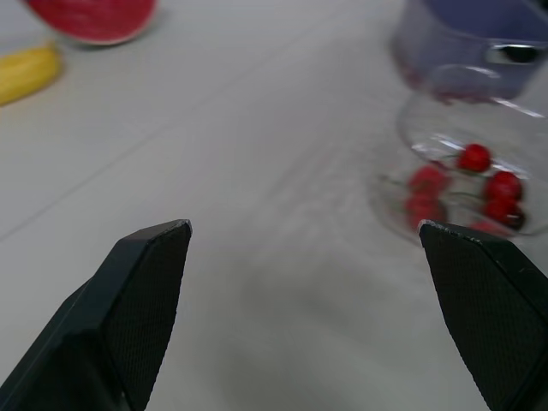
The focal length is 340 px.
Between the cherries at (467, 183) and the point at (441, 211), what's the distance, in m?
Estimated: 0.050 m.

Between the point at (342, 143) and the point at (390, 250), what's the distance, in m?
Estimated: 0.115 m.

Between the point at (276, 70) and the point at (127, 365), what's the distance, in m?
Estimated: 0.374 m.

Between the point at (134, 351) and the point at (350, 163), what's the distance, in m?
Estimated: 0.262 m.

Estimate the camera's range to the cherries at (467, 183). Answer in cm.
Its depth is about 30.4 cm.

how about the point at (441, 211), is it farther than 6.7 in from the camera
Yes.

